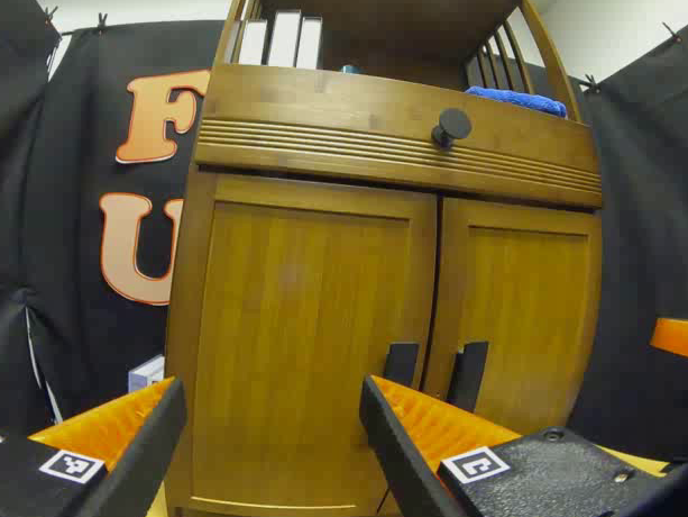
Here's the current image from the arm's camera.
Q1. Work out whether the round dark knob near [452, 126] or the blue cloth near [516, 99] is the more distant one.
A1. blue cloth

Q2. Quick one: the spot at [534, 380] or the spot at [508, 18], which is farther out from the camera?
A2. spot at [508, 18]

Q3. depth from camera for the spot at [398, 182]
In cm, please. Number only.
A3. 39.7

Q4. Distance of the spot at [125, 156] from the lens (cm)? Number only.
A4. 80.7

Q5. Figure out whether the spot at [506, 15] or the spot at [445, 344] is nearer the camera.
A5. spot at [445, 344]

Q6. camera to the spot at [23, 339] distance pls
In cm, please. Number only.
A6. 68.3

